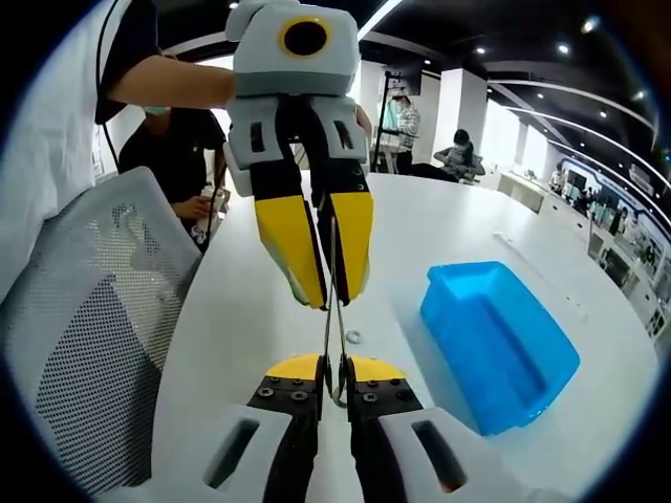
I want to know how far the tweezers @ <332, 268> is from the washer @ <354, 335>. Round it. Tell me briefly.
About 12 cm apart.
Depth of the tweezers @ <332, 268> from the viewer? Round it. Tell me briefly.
Maybe 9 cm.
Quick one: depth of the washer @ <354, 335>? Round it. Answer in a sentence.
It's 19 cm away.
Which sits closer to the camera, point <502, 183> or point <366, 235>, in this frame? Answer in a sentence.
Pretty sure it's point <366, 235>.
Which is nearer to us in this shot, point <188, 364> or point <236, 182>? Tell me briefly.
Going with point <236, 182>.
